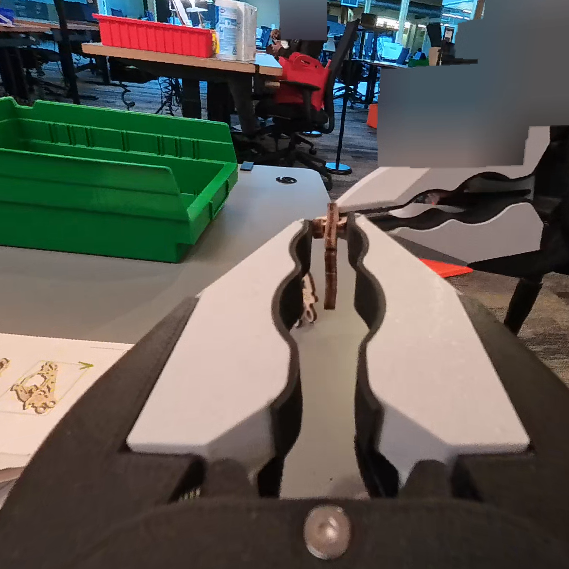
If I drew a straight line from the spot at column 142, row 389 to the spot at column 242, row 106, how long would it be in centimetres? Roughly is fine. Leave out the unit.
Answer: 282
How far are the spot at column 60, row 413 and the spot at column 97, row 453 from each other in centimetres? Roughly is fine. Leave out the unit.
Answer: 21
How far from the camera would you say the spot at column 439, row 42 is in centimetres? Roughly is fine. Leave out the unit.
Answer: 402
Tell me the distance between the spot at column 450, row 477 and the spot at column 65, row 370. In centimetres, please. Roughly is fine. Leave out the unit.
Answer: 27
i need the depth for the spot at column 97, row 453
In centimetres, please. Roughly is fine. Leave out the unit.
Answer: 7
